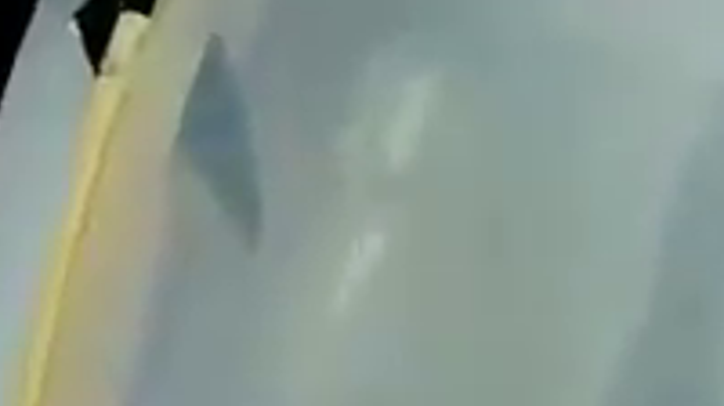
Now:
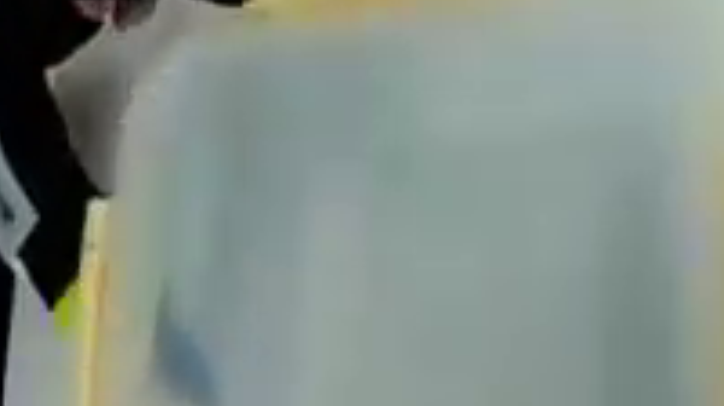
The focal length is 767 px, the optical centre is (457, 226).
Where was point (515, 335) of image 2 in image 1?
[584, 278]
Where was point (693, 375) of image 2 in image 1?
out of view
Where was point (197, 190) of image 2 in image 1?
out of view
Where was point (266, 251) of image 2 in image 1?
[339, 93]
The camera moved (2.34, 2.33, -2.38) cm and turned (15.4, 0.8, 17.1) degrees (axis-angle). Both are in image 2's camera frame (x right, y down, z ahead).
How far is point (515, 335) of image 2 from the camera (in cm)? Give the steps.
Match in image 1: (584, 278)
Lens distortion: small
Without the rotation = (584, 278) rotated by (-15.4, -0.8, -17.1) degrees = (621, 449)
Disparity in y = 449 − 335 = 114 px
Pixels from centre = 449 − 226 = 223 px
Depth = (focal length × move down − pixels from centre × move ahead) ÷ disparity = (767 × 2.33 − 223 × (-2.38)) ÷ 114 = (1787.11 − (-530.74)) ÷ 114 = 2317.85 ÷ 114 = 20.3 cm
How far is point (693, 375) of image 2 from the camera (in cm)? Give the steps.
Match in image 1: out of view, so can't triangulate
Estimated depth ≈ 18.4 cm
